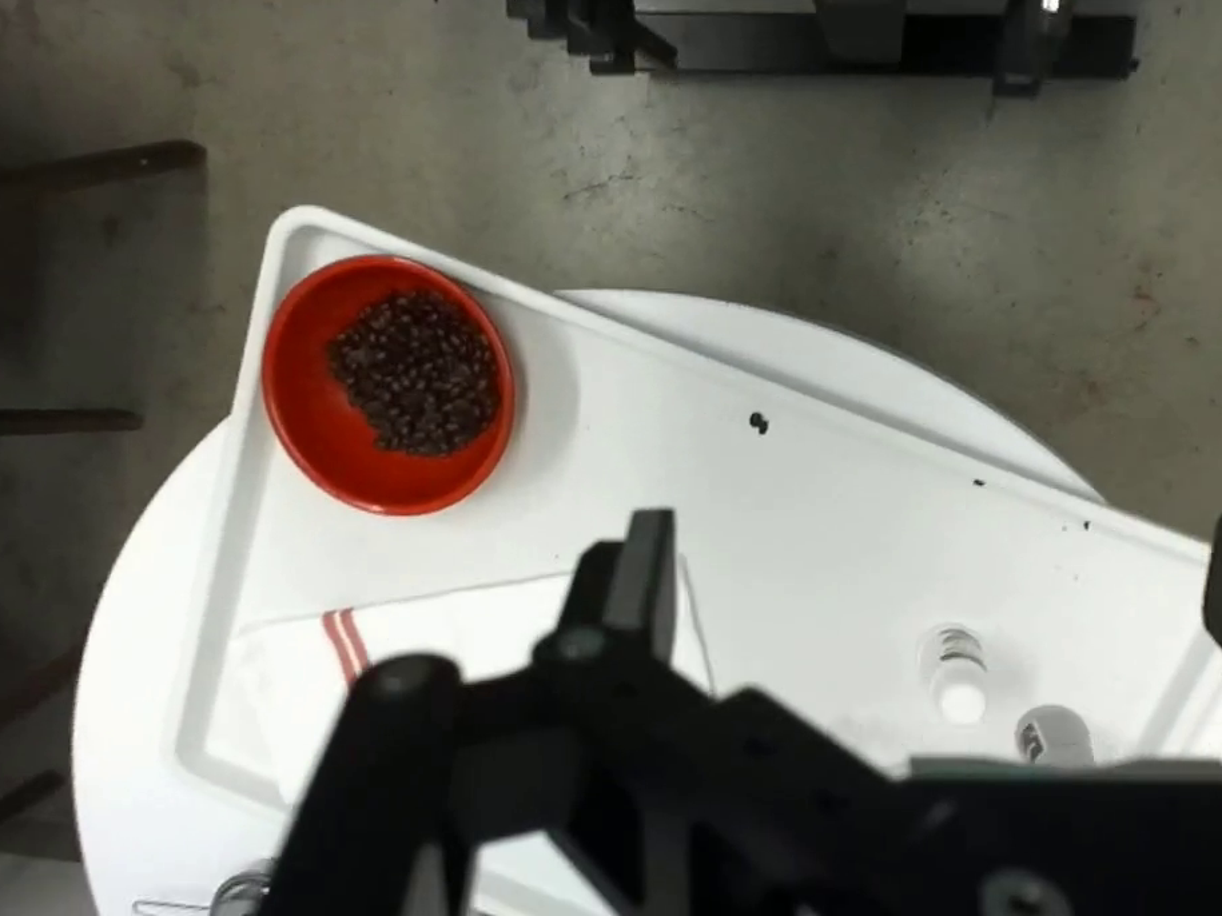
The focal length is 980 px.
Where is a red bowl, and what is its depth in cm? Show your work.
Position in the image: (314, 402)
Opposite edges: (363, 511), (415, 262)
Size in the image = √((415 − 363)² + (511 − 262)²) = 254 px
True size ≈ 16.2 cm
Distance = focal length × true size / size in the image = 980 × 16.2 / 254 = 62.5 cm
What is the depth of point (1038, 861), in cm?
8.0
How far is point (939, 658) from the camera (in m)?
0.62
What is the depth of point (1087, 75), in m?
1.19
